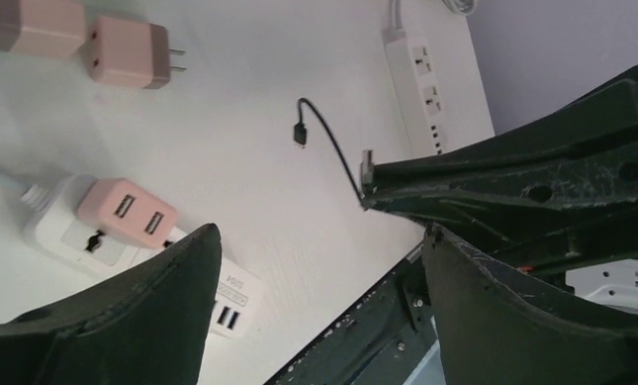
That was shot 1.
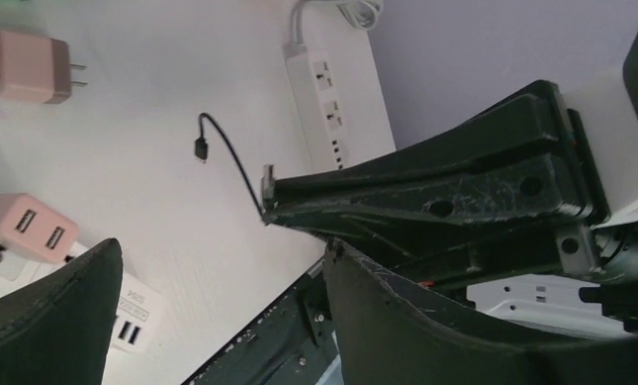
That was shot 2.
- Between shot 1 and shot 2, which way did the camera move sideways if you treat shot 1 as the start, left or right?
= right
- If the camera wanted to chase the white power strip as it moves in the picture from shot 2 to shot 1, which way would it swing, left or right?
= right
